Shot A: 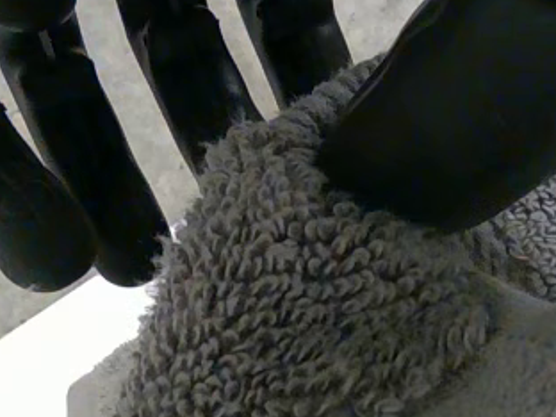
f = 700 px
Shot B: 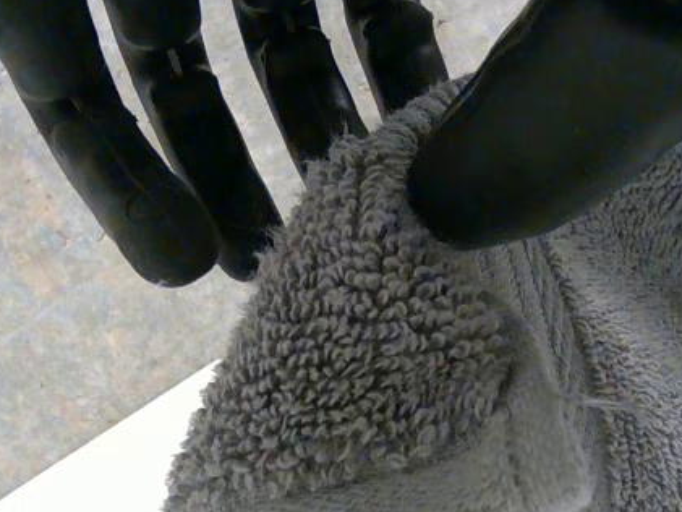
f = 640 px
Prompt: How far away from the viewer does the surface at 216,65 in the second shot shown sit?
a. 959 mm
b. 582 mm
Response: b

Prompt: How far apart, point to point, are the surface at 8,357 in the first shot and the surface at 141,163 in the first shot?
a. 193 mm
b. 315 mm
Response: a

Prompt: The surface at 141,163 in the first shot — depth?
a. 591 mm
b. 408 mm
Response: a

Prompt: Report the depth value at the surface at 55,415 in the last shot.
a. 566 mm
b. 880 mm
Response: a

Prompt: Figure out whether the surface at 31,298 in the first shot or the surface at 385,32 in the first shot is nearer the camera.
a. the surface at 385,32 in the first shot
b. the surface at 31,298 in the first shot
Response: b

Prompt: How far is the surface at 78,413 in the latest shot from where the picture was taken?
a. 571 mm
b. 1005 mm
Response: a

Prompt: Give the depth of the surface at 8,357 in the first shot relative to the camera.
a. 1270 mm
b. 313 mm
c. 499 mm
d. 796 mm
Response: c

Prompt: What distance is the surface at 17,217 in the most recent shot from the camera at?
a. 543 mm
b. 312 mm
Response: a

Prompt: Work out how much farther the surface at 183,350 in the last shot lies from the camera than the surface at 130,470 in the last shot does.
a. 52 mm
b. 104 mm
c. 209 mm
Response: b

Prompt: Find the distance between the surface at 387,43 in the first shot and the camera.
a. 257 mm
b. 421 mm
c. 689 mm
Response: c

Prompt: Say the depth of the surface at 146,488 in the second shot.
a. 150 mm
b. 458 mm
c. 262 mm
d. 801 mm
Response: b

